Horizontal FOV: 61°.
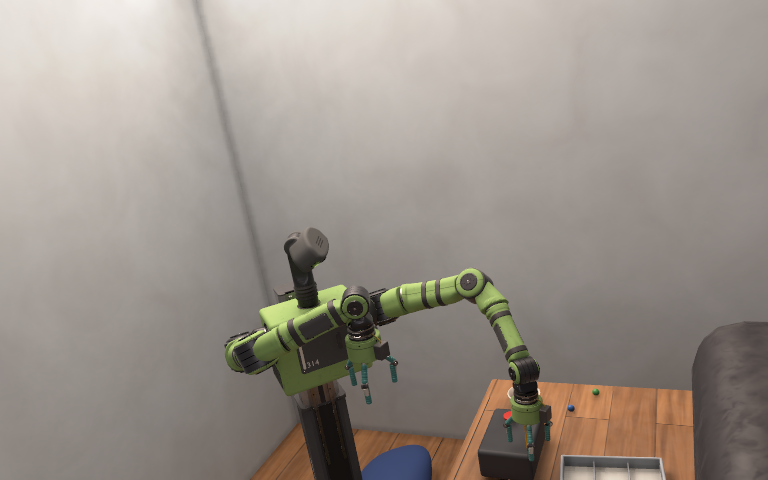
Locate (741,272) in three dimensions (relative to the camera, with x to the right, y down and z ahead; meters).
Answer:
(1.361, 0.124, 2.484)

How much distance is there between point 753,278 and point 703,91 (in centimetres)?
74.0

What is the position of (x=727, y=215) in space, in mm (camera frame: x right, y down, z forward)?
(1282, -91, 2434)

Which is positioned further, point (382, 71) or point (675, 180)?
point (382, 71)

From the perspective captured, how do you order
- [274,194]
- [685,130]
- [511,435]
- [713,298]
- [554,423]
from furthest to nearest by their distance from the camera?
[274,194] → [713,298] → [685,130] → [554,423] → [511,435]

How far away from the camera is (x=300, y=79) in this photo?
2914 millimetres

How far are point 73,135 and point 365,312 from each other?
1497mm

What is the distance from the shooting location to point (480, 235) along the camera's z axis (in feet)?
9.32

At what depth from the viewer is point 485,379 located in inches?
121.34

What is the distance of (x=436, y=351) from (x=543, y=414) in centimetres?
147.1

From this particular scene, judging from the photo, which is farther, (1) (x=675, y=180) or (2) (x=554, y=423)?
(1) (x=675, y=180)

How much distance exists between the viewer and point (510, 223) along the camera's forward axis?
9.086ft

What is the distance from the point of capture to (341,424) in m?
2.16

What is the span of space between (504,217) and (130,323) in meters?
1.58

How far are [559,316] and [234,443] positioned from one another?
164.3cm

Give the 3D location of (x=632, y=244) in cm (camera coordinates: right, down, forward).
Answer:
(99.2, 1.8, 260.4)

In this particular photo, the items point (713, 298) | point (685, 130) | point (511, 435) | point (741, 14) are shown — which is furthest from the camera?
point (713, 298)

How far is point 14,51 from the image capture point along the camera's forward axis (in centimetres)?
214.9

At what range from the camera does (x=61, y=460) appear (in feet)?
7.42

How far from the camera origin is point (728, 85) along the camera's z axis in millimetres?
2289

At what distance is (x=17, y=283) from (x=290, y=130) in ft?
4.40

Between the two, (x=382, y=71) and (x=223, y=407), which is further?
(x=223, y=407)

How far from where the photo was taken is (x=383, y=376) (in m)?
3.31
